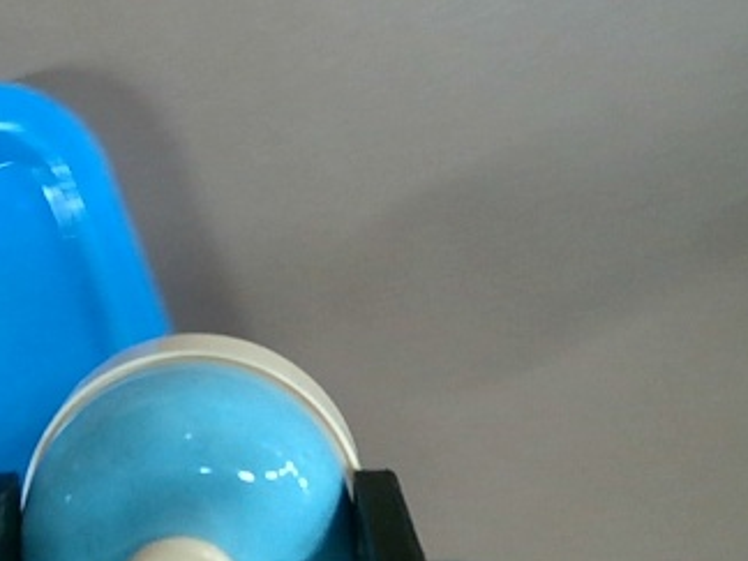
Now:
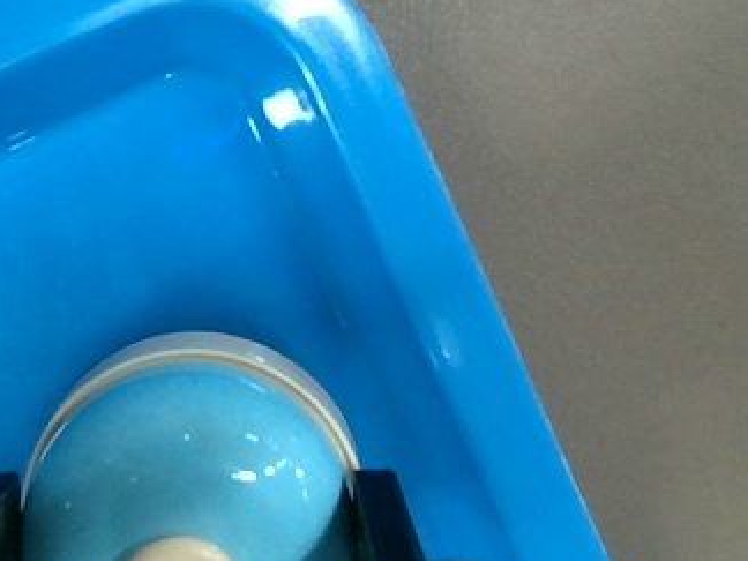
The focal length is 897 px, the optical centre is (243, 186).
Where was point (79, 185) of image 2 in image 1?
out of view
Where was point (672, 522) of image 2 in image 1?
hidden
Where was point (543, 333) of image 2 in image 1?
hidden
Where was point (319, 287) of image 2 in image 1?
[82, 304]
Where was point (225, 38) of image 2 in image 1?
[17, 154]
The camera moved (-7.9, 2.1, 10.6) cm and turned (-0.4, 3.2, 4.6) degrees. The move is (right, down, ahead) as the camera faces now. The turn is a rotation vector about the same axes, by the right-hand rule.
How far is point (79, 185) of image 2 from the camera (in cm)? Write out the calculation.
Match in image 1: out of view, so can't triangulate
Depth by eye: about 17.7 cm
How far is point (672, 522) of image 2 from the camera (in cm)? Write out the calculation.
Match in image 1: hidden, so can't triangulate
Depth by eye: about 18.8 cm
